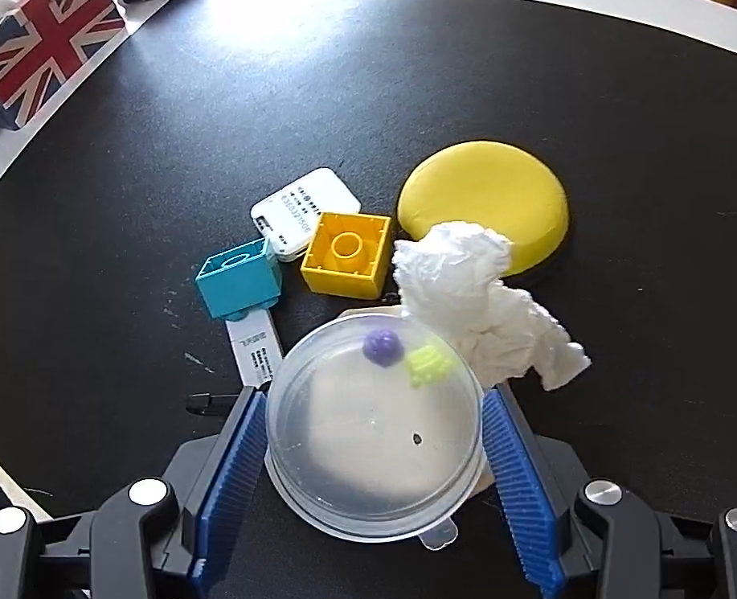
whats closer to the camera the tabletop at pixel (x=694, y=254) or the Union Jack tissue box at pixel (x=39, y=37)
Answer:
The tabletop.
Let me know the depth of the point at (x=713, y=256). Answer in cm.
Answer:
19.8 cm.
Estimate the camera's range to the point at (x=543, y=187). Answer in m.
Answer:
0.196 m.
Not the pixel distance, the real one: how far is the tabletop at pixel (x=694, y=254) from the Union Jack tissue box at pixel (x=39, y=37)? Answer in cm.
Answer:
52.1 cm.
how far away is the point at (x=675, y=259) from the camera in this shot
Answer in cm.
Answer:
20.1 cm.
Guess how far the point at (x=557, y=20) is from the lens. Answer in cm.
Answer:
30.4 cm.
